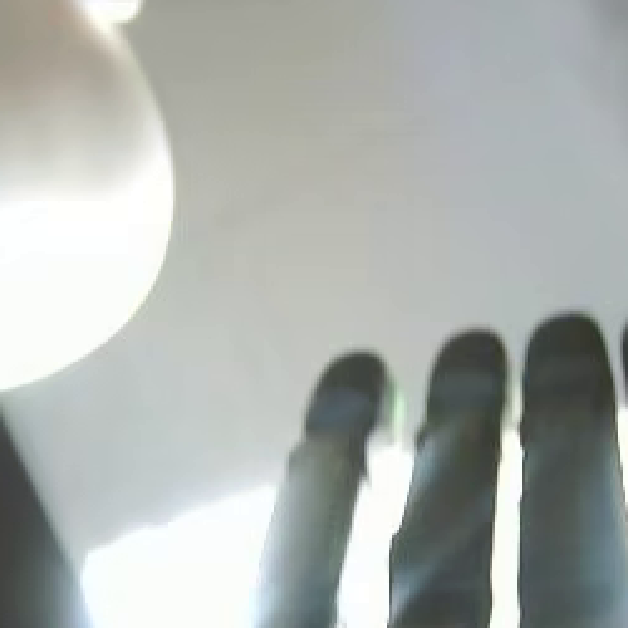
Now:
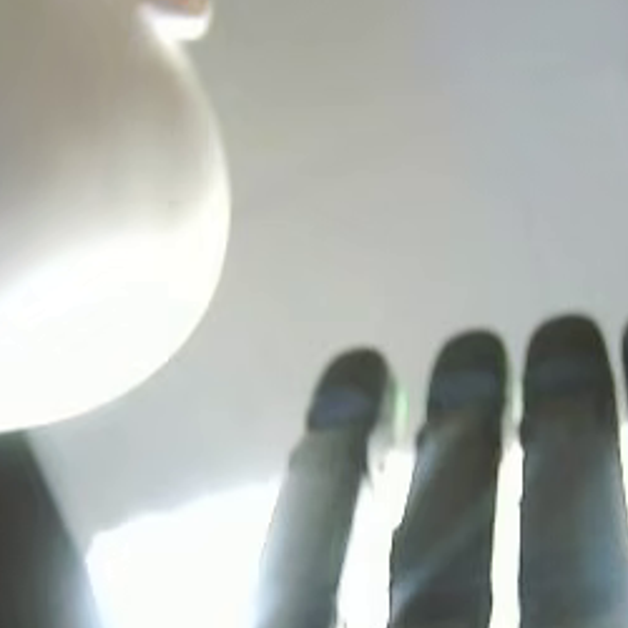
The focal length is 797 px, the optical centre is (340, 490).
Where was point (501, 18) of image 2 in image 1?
[456, 28]
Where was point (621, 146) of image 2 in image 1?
[579, 145]
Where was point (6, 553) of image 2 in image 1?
[3, 569]
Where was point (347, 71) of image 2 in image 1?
[314, 85]
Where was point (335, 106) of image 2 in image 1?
[303, 119]
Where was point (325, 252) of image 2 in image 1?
[300, 259]
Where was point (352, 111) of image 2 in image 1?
[320, 123]
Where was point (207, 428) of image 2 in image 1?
[193, 437]
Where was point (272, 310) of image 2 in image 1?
[252, 318]
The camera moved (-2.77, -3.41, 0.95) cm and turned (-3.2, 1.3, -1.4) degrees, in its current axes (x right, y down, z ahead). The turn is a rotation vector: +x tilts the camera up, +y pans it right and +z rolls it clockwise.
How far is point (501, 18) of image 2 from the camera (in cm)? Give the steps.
In image 1: (456, 28)
Lens distortion: too large to triangulate
Estimated depth ≈ 48.1 cm
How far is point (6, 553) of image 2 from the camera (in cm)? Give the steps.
In image 1: (3, 569)
Lens distortion: small
Corrected for the turn = (3, 569) rotated by (3.2, -1.3, 1.4) degrees = (-19, 516)
Parallax in y = 516 − 553 = -37 px
Pixels from centre = 516 − 490 = 26 px
Depth = (focal length × move down − pixels from centre × move ahead) ÷ parallax = (797 × (-3.41) − 26 × 0.95) ÷ (-37) = (-2717.77 − 24.7) ÷ (-37) = -2742.47 ÷ (-37) = 74.1 cm
